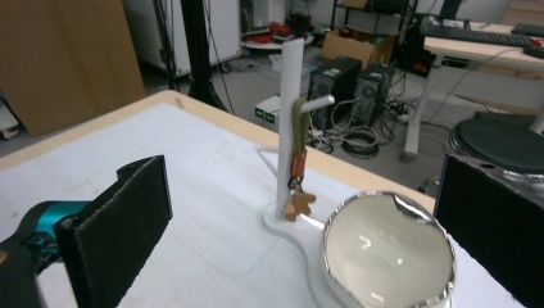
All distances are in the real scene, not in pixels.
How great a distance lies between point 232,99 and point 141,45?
2.974 feet

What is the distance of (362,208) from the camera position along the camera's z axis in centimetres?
32.4

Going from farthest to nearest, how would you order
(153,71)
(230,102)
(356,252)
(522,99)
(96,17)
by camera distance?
(153,71), (230,102), (96,17), (522,99), (356,252)

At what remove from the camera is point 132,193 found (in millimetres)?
71

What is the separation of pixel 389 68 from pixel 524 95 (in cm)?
70.2

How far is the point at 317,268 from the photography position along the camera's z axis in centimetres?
34.1

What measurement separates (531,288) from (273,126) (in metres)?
1.644

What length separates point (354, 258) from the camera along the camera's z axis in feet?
1.113

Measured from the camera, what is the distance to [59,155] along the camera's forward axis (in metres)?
0.531

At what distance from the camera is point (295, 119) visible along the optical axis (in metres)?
0.291

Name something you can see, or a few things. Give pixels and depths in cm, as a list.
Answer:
- bowl (388, 261): 33.2 cm
- keychain (298, 168): 33.3 cm

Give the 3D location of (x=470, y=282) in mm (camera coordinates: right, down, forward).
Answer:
(247, 161, 345)

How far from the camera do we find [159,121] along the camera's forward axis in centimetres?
63.6

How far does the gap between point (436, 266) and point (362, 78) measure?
5.079ft

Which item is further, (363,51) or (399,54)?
(399,54)

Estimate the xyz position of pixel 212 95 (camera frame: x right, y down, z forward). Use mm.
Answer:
(-337, -330, 1587)

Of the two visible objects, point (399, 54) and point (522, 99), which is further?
point (399, 54)

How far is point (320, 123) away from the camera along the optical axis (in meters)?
1.791
